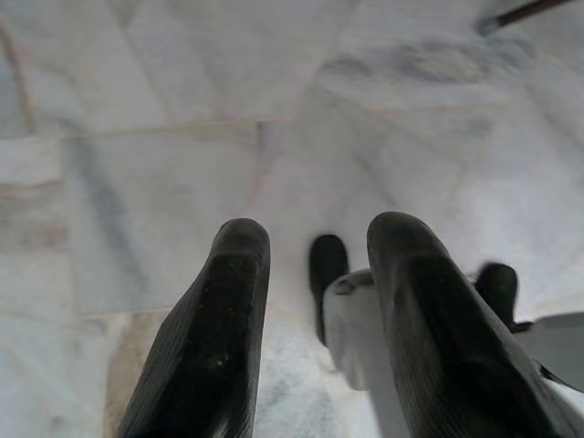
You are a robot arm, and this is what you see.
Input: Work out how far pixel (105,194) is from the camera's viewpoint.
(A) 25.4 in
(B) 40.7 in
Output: A
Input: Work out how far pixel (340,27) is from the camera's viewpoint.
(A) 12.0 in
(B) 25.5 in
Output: B
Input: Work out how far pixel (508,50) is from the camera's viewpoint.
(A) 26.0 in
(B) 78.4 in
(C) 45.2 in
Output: A
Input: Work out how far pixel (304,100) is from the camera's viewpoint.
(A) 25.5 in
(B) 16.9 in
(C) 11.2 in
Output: A
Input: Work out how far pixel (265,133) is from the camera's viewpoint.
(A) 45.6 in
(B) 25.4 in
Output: B
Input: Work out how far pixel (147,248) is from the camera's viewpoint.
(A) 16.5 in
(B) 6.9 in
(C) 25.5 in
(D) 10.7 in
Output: C
